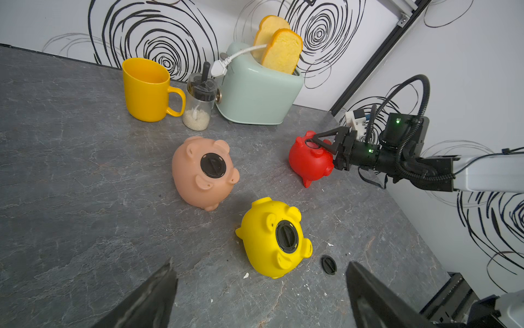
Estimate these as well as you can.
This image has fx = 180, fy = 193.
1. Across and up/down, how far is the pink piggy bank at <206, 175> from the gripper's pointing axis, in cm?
Move 8.4 centimetres to the left and 5.6 centimetres down.
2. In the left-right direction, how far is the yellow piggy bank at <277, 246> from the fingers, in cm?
Best guess: 2.5 centimetres to the right.
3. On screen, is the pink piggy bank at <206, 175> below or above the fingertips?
The pink piggy bank at <206, 175> appears above the fingertips in the photo.
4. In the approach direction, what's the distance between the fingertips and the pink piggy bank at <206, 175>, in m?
Around 0.188 metres forward.
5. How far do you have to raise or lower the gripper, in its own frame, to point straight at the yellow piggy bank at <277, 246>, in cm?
Go 13.2 centimetres down.
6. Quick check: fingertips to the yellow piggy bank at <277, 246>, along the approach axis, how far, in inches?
I'd say 5.0 inches.
